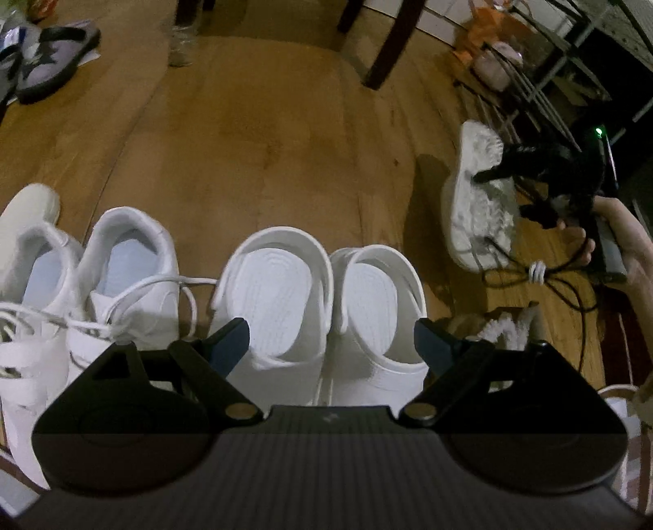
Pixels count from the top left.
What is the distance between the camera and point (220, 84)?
Roughly 43.7 centimetres
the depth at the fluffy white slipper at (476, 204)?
Roughly 34.6 centimetres
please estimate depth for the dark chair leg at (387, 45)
Roughly 50.4 centimetres
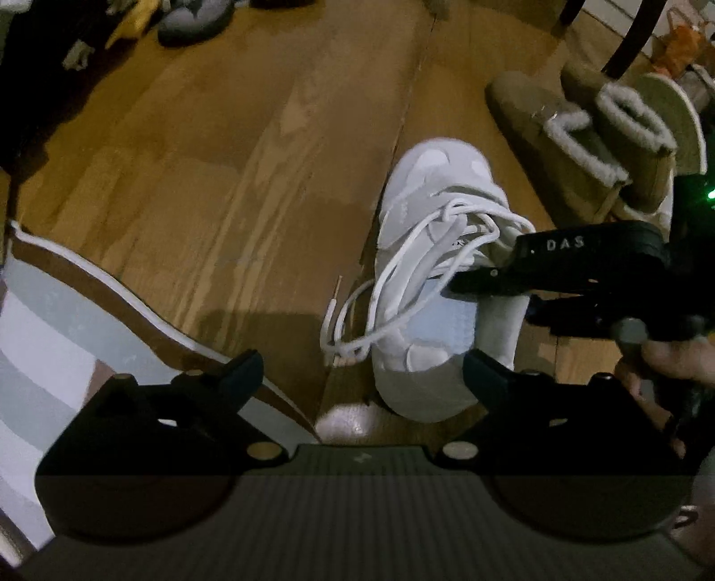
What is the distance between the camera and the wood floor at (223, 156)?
Roughly 29.6 centimetres
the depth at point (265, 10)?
Roughly 40.5 centimetres
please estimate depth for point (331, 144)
Roughly 31.7 centimetres
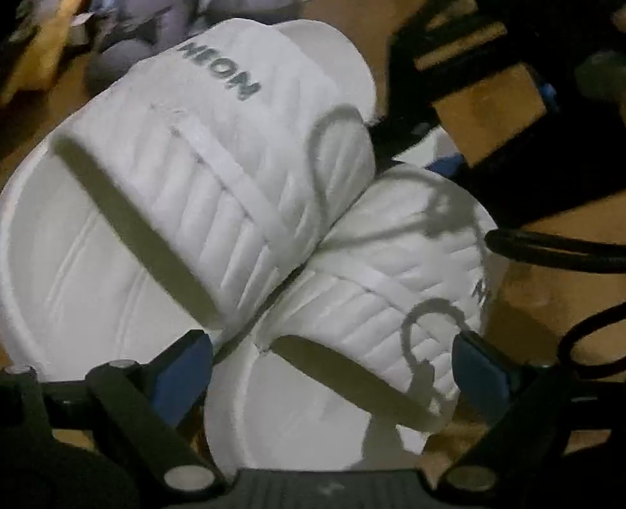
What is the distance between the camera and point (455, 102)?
Roughly 44.3 centimetres
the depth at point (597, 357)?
Roughly 26.5 centimetres
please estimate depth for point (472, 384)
Roughly 12.6 centimetres
